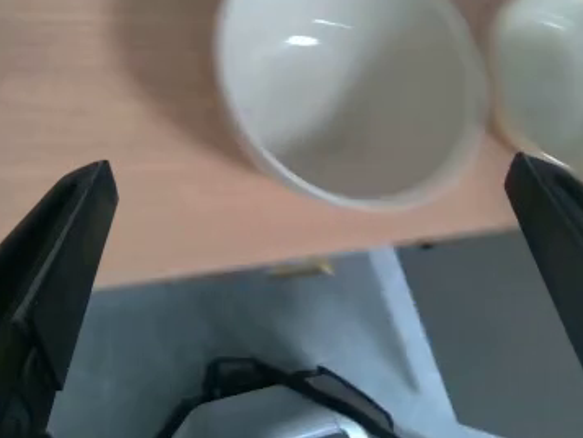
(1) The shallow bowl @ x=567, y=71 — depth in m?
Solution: ~0.407 m
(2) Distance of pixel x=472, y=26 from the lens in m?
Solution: ~0.380 m
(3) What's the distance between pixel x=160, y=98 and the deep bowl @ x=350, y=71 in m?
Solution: ~0.114 m
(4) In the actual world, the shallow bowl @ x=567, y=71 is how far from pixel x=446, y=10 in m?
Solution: ~0.174 m
